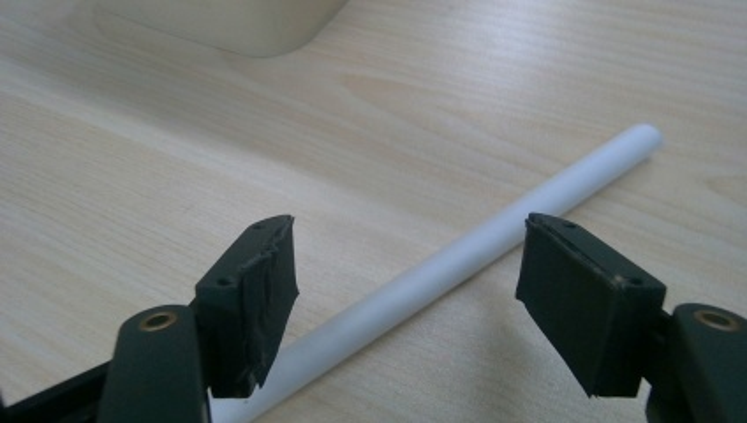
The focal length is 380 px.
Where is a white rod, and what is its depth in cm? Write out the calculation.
Pixel: (458, 265)
Edges: (426, 261), (445, 291)
Apparent size = sqrt((445 - 426)^2 + (291 - 261)^2) = 36 px
Real size ≈ 1.1 cm
Distance = focal length * real size / apparent size = 380 * 1.1 / 36 = 11.6 cm
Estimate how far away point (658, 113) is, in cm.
15.3
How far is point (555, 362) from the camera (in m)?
0.112
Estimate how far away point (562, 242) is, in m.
0.078
